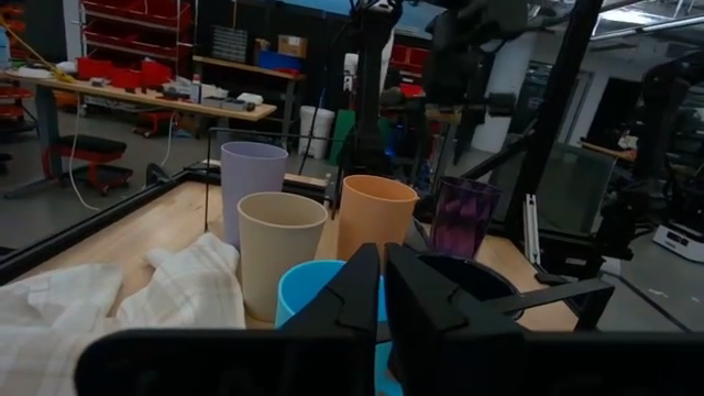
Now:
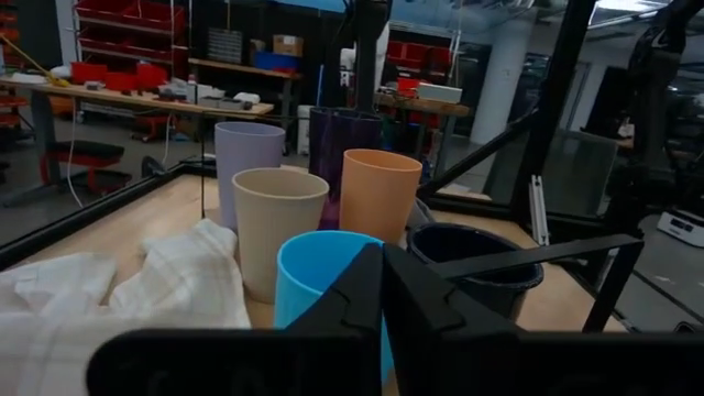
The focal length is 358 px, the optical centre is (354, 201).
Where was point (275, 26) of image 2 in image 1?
[280, 27]
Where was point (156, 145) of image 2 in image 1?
[158, 141]
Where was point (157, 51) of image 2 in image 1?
[162, 47]
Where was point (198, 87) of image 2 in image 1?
[202, 87]
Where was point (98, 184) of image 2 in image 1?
[100, 179]
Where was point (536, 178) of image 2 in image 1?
[530, 197]
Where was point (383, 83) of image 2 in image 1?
[386, 88]
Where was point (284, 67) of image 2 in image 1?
[288, 68]
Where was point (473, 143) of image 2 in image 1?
[474, 148]
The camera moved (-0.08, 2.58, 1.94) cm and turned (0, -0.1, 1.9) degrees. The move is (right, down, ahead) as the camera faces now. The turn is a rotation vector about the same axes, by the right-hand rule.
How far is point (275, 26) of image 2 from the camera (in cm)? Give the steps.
Same point in image 1: (280, 27)
Lens distortion: small
With the camera's turn undone = (280, 27) rotated by (0, 0.1, -1.9) degrees = (275, 30)
Parallax in y = 30 − 26 = 4 px, too small to triangulate
Estimated depth ≈ 463.2 cm
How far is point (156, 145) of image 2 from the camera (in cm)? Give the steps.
Same point in image 1: (158, 141)
Lens distortion: small
With the camera's turn undone = (158, 141) rotated by (0, 0.1, -1.9) degrees = (157, 148)
Parallax in y = 148 − 145 = 3 px, too small to triangulate
Estimated depth ≈ 377.1 cm
